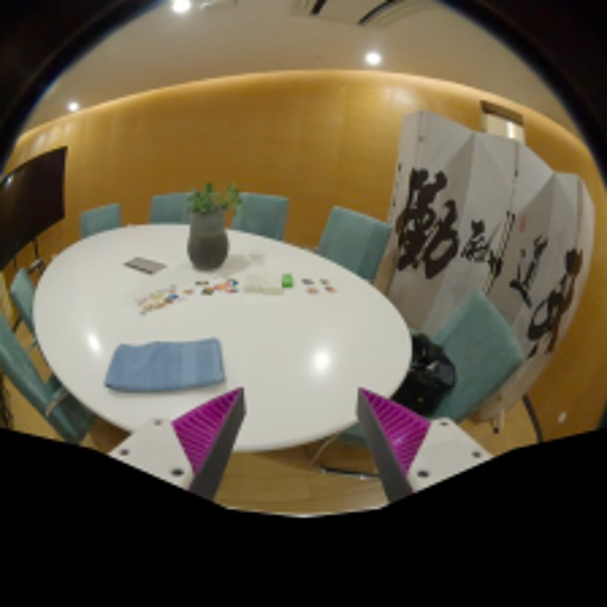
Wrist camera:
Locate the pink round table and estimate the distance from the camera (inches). not found
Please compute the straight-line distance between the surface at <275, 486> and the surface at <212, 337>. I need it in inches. 34.7
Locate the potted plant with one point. <210, 234>
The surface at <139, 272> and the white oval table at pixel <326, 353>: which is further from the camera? surface at <139, 272>
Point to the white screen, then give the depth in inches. <489, 245>, 43.0 inches
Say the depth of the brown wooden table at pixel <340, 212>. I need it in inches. not in this picture
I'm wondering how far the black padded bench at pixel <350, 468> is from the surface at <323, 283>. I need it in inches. not in this picture
